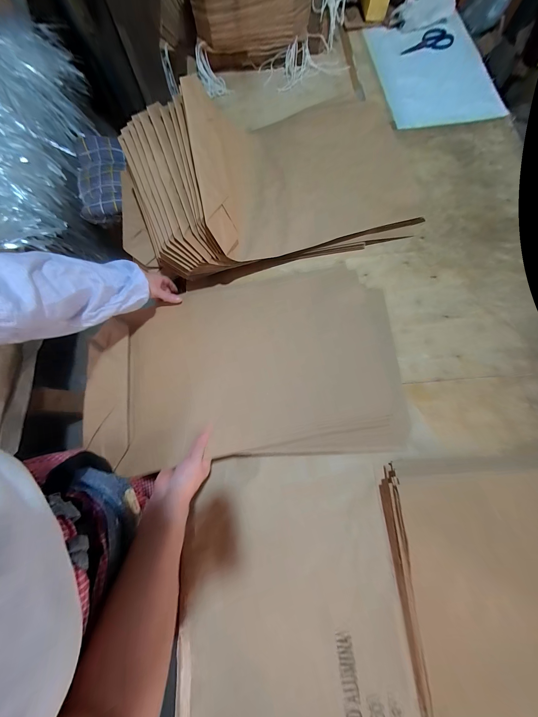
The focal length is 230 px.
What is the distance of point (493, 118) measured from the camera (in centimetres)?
73.7

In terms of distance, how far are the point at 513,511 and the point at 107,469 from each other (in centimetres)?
78.7

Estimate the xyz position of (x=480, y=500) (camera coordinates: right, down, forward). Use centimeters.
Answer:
(45.4, 30.4, 49.4)

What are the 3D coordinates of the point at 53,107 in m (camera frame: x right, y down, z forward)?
(-1.029, -1.199, 1.097)

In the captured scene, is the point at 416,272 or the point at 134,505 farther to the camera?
the point at 416,272

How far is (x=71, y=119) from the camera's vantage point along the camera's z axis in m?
1.167

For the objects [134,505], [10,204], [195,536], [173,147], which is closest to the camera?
[134,505]

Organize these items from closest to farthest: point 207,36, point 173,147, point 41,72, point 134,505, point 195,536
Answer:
point 134,505 < point 195,536 < point 173,147 < point 207,36 < point 41,72

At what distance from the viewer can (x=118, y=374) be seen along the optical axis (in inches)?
19.20

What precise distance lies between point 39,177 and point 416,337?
1536mm

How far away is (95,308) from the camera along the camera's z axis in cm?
40.4

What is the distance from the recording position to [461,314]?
0.568 meters

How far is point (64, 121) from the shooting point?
3.687 ft

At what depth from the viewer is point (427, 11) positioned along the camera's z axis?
77.7 centimetres

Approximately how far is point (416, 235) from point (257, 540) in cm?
83.3

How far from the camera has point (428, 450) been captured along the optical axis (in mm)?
486

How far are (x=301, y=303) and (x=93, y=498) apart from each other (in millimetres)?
516

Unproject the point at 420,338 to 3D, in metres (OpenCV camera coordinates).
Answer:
(0.363, -0.049, 0.552)

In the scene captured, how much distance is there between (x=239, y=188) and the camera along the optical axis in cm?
53.6

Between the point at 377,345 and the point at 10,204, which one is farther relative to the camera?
the point at 10,204

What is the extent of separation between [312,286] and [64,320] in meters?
0.497

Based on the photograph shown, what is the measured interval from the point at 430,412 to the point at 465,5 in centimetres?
196.5

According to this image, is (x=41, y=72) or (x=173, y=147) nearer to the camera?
(x=173, y=147)
